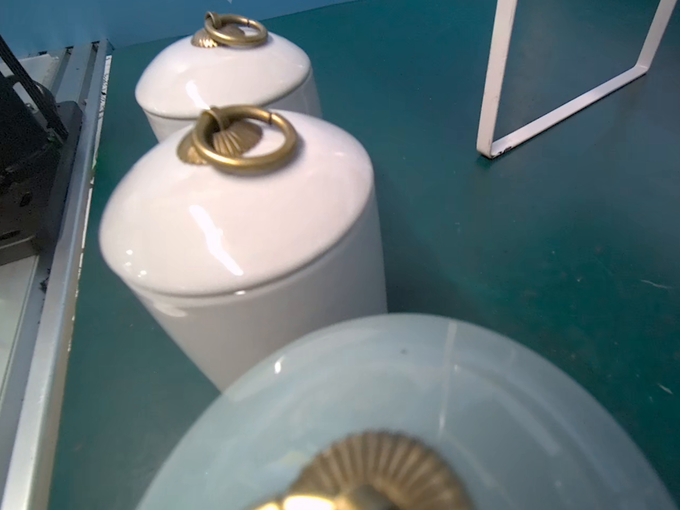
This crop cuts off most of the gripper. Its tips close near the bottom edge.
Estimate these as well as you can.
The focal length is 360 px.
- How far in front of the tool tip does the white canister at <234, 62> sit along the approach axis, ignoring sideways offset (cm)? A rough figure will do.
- 11 centimetres
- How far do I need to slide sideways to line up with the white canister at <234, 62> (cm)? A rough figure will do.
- left by 6 centimetres
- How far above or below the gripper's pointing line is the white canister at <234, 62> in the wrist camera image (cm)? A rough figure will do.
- up by 10 centimetres
